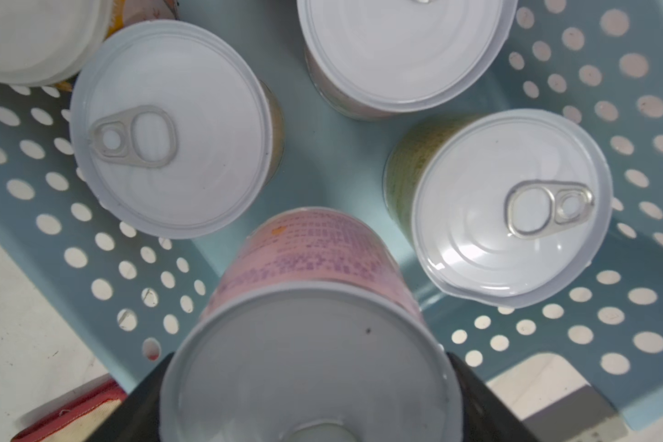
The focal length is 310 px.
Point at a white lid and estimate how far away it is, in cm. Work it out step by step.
Pixel: (165, 66)
Edge pixels: (108, 209), (235, 51)
Span in the image = √((235 − 108)² + (209 − 51)²) = 203 px
True span ≈ 7.5 cm
Depth = focal length × true span ÷ span in the image = 310 × 7.5 ÷ 203 = 11.5 cm
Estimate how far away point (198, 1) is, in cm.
16.2
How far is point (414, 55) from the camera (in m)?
0.11
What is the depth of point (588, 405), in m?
0.12
